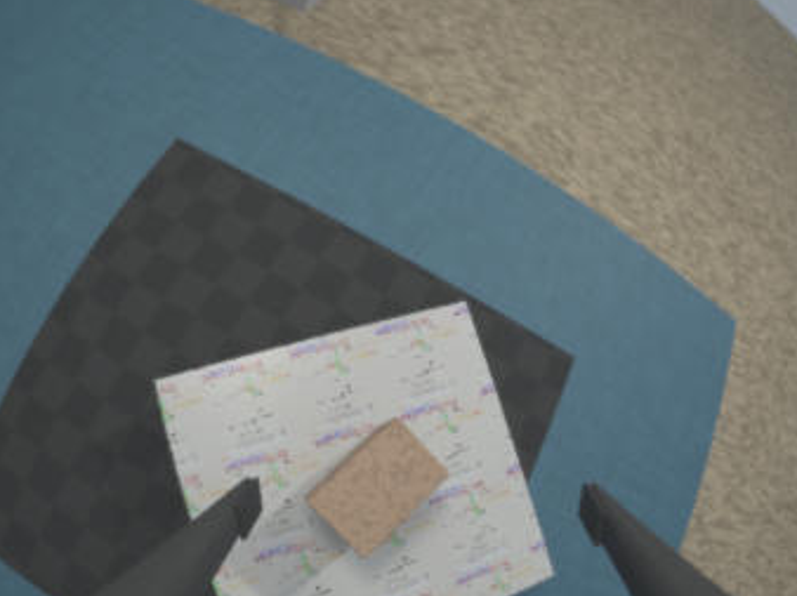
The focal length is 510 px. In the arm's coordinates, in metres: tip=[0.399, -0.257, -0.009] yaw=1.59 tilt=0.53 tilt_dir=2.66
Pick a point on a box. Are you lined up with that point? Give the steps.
Box: pixel (376, 486)
Spot straight below the gripper: (371, 490)
Error right in the picture ≈ 0.002 m
Error up in the picture ≈ 0.002 m
Picture right, in the arm's axes = (cos(yaw), sin(yaw)) = (cos(1.59), sin(1.59)) = (-0.019, 1.000)
Picture up, in the arm's axes = (-sin(yaw), cos(yaw)) = (-1.000, -0.019)
Move = error right · picture right + error up · picture up = 0.002 · (-0.019, 1.000) + 0.002 · (-1.000, -0.019) = (-0.002, 0.002) m
Goal = tip + move = (0.399, -0.257) + (-0.002, 0.002) = (0.397, -0.255) m
Length of the move = √((-0.002)² + 0.002²) = 0.003 m
Lined up (within 0.02 m)? 0.003 < 0.02, so yes
